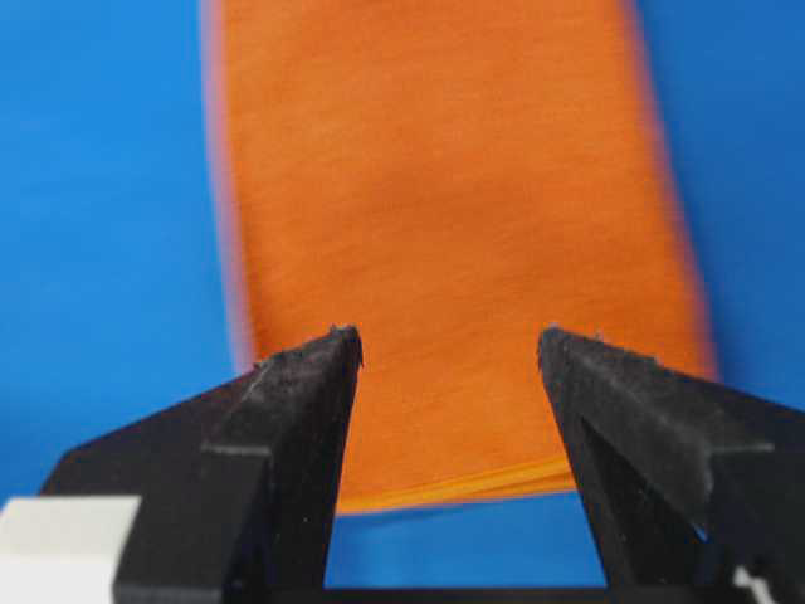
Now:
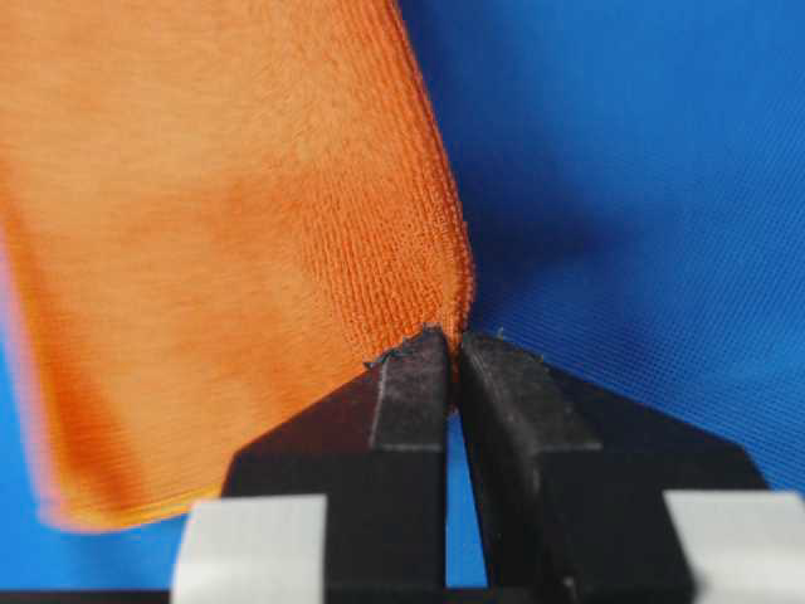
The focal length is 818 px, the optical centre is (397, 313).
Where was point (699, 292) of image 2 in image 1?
out of view
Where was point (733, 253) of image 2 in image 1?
out of view
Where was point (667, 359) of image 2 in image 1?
out of view
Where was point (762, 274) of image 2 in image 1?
out of view
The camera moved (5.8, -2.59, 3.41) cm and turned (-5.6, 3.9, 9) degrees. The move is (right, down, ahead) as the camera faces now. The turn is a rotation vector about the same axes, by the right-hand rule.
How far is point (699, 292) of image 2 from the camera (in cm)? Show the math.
Same point in image 1: out of view, so can't triangulate
Depth by eye ~ 21.0 cm
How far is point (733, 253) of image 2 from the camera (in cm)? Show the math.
Same point in image 1: out of view, so can't triangulate
Depth by eye ~ 21.1 cm
